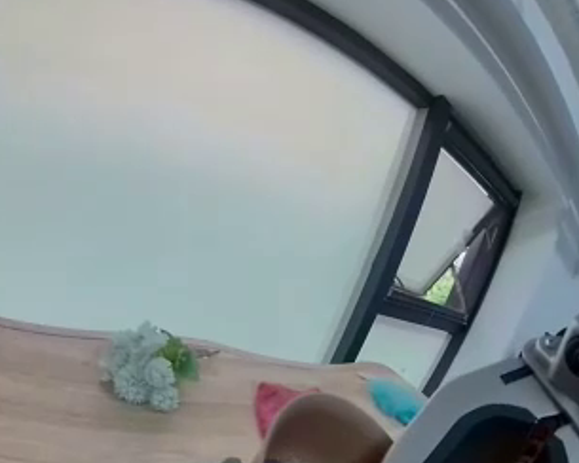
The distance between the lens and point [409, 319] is 1.319 m.
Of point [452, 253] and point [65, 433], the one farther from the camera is point [452, 253].
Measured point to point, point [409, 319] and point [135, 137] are 1.347 m apart.
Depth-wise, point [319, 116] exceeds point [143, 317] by 0.197 m.
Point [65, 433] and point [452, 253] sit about 1.941 m from each other.
